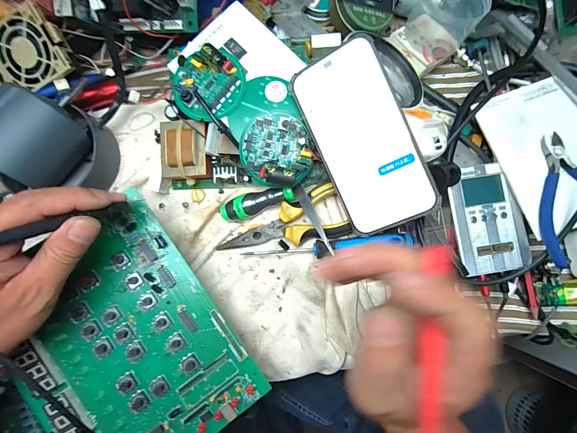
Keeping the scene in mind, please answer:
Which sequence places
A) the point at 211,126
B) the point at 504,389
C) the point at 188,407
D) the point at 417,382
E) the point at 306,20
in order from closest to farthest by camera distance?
the point at 417,382
the point at 188,407
the point at 211,126
the point at 306,20
the point at 504,389

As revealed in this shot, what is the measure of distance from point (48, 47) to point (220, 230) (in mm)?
245

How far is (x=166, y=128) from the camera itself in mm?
302

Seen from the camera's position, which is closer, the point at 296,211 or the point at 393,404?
the point at 393,404

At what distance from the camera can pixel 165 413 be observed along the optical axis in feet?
0.811

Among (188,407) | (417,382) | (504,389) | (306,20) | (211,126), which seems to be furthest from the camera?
(504,389)

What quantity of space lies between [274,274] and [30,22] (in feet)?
1.109

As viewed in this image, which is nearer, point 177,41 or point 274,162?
point 274,162

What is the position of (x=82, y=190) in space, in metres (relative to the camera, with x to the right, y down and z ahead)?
(-0.141, -0.018, 0.204)

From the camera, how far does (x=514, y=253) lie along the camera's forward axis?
0.278 meters

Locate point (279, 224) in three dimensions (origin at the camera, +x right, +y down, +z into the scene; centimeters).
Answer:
(-0.9, 0.8, 30.6)

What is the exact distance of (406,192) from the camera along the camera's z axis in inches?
11.11

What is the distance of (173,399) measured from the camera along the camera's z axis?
249 mm

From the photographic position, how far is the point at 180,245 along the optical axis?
31.7 cm

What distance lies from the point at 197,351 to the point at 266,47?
29.4cm

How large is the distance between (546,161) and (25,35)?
0.514 m

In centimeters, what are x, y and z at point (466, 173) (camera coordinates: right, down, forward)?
(17.0, -4.1, 28.4)

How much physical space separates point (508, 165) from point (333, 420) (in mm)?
327

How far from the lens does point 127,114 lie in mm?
342

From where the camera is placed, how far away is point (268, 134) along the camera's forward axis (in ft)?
0.926

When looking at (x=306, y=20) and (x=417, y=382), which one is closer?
(x=417, y=382)

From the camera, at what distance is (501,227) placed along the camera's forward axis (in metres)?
0.280

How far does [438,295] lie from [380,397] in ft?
0.227
